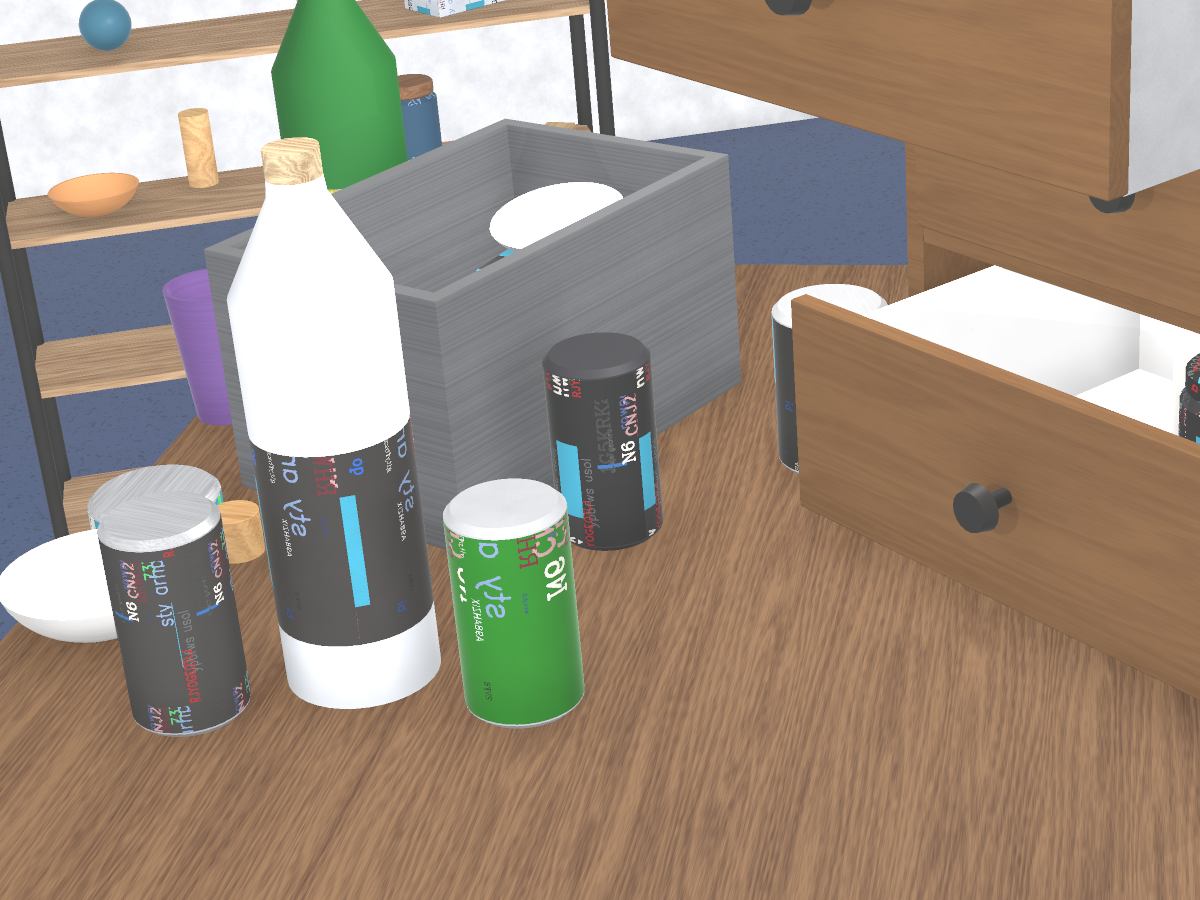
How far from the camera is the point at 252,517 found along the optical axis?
1.425m

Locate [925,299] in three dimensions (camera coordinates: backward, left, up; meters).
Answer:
(-1.403, -0.200, 0.093)

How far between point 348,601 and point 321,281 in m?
0.182

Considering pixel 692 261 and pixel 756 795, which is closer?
pixel 756 795

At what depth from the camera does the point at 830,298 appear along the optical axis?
146.0 centimetres

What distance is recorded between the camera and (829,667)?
1262mm

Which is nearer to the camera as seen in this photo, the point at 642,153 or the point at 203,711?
the point at 203,711

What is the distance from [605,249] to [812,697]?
14.44 inches

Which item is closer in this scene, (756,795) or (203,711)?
(756,795)

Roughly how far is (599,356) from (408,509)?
0.193m

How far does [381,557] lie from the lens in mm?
1230

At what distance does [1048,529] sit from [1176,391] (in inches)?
8.09

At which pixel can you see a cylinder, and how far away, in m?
[242, 530], 1.423 m

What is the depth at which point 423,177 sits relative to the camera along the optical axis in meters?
1.596

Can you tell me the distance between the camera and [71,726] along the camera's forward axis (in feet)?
4.164

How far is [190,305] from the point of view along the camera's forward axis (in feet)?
5.183

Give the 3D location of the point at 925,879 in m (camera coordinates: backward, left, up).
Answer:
(-1.080, -0.154, -0.204)

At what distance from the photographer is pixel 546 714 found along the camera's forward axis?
4.017 ft
